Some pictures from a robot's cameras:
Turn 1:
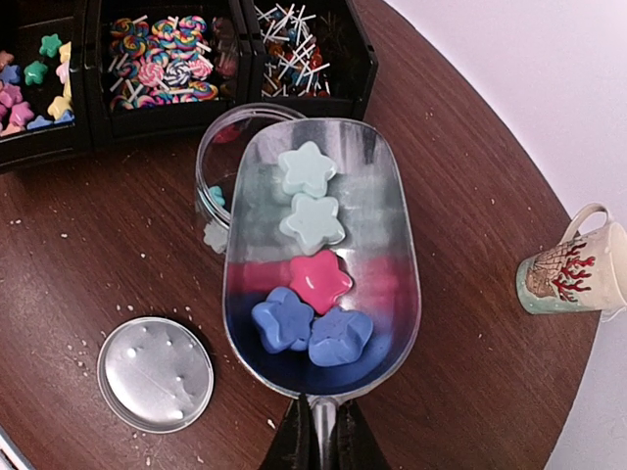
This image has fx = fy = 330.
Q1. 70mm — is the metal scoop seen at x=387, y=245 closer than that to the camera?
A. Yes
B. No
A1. B

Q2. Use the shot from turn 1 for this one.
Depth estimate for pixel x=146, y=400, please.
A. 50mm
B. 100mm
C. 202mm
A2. C

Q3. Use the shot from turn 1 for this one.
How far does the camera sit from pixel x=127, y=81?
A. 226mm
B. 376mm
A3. A

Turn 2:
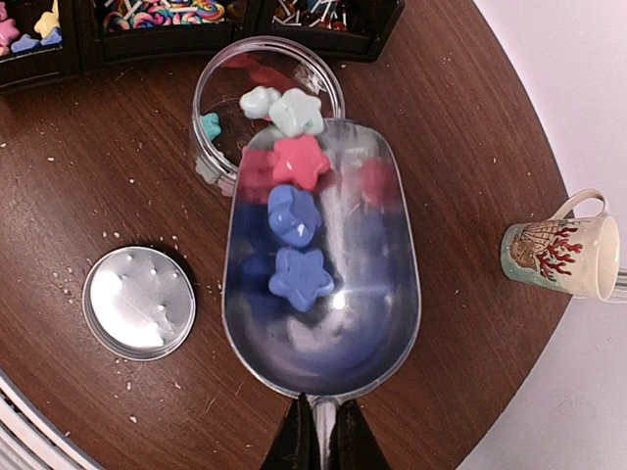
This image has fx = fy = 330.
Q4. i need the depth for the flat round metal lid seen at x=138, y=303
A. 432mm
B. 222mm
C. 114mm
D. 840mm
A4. B

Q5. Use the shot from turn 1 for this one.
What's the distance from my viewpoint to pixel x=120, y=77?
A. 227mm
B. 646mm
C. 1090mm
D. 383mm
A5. A

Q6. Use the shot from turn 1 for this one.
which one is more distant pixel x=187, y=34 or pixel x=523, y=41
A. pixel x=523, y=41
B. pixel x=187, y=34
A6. A

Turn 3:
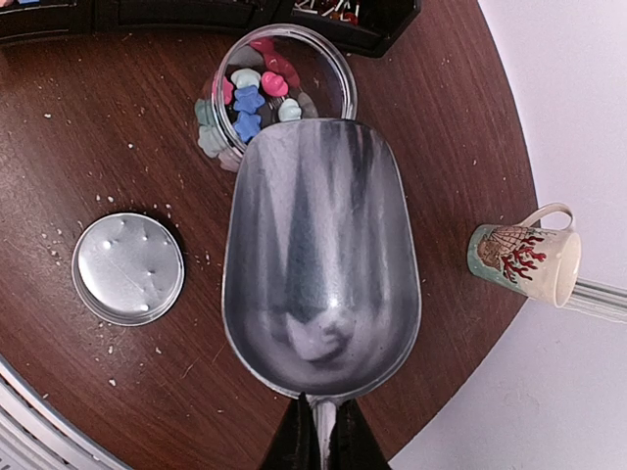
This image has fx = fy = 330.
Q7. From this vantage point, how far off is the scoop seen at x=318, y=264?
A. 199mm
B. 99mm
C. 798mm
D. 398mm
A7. B

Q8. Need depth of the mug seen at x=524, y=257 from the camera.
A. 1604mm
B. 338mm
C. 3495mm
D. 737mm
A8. B

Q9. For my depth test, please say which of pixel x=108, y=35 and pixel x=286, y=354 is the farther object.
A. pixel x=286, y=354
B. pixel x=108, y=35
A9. B

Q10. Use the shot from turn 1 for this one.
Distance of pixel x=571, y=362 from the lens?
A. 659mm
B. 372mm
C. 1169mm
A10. B

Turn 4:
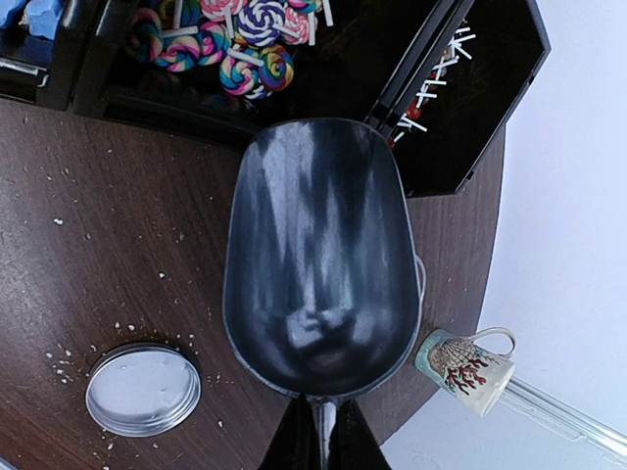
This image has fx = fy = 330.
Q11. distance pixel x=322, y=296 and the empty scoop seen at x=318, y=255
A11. 13mm

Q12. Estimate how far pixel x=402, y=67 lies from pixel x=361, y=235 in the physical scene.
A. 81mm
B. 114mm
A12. A

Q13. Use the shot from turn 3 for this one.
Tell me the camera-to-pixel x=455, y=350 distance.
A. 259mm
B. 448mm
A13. B

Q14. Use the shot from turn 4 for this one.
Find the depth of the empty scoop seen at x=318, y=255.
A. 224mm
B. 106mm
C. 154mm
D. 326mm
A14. B

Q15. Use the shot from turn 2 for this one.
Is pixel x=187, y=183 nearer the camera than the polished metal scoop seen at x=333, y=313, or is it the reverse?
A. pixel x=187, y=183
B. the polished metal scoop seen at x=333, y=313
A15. B

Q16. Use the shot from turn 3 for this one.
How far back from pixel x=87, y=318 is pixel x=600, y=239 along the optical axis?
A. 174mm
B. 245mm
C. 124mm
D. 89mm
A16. B

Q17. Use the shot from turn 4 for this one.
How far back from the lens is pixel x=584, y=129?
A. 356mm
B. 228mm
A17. A

